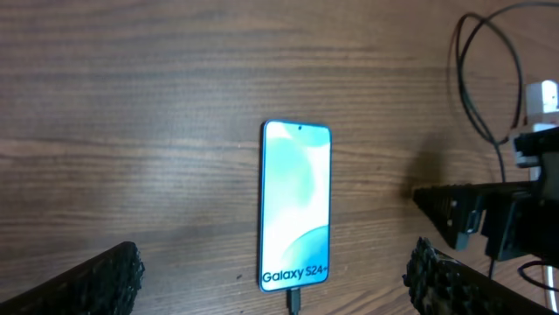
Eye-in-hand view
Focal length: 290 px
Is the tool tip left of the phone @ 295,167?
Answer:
Yes
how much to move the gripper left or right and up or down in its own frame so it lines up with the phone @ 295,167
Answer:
Right by 0.6 in, down by 2.2 in
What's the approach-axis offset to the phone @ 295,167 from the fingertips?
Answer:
About 6.8 in
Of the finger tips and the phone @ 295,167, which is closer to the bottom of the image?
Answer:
The finger tips
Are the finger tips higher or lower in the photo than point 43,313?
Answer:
Higher
